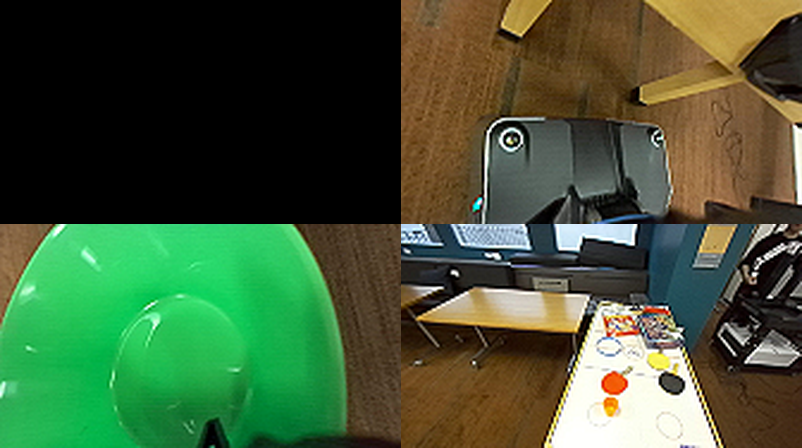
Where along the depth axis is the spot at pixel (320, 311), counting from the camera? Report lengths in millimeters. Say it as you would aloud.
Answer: Seventy-eight millimetres.
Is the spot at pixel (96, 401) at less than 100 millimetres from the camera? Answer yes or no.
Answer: No.
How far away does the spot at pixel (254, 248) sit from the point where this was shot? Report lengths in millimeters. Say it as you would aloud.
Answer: Ninety-six millimetres.
